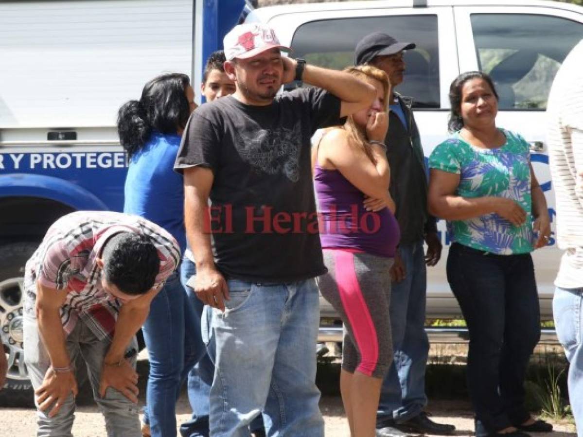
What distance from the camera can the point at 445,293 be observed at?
10057 mm

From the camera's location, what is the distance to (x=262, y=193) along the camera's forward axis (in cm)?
663

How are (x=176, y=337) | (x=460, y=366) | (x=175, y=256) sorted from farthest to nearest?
(x=460, y=366)
(x=176, y=337)
(x=175, y=256)

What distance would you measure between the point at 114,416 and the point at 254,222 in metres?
1.00

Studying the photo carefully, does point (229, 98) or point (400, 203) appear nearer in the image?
point (229, 98)

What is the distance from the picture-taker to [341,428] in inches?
381

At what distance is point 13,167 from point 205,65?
1.21 metres

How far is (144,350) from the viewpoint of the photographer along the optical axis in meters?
12.8

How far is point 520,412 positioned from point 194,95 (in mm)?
2370

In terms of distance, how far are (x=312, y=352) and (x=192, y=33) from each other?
10.7 feet

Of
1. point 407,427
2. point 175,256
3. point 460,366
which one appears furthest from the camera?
point 460,366

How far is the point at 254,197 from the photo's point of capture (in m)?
6.62

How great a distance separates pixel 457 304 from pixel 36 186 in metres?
2.41

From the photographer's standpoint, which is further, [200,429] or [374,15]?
[374,15]

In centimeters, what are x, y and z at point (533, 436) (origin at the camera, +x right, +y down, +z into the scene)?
(122, 111, 923)

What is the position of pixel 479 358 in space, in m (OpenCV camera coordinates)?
(0.93, 0.69, 8.98)

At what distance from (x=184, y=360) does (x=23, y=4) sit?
248cm

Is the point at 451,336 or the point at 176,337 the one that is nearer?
the point at 176,337

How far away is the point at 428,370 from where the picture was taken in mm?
11481

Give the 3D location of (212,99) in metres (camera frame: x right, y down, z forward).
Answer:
(-0.38, -0.57, 8.83)

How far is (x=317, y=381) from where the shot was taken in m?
11.3

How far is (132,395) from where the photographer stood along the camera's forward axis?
7.03 m

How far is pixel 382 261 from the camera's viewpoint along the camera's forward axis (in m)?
7.86
